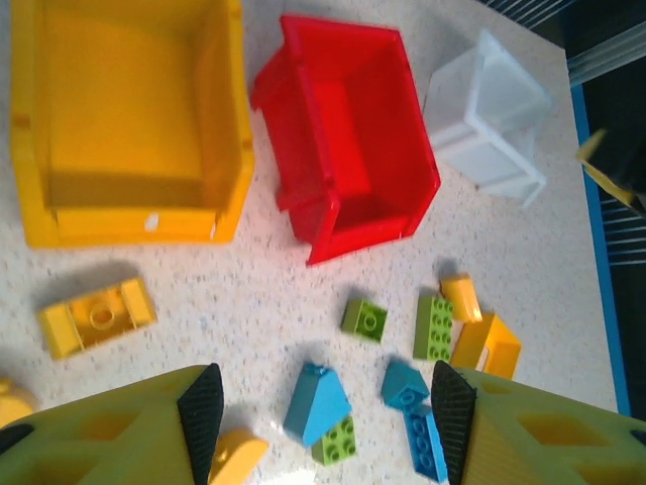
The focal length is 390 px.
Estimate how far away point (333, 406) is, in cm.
30.5
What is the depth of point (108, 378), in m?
0.25
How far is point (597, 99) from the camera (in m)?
0.71
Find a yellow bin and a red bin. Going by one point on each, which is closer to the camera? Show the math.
Yellow bin: at (233, 121), depth ≈ 24.8 cm
Red bin: at (304, 112), depth ≈ 27.3 cm
Compare the depths: 24.8 < 27.3
Closer: yellow bin
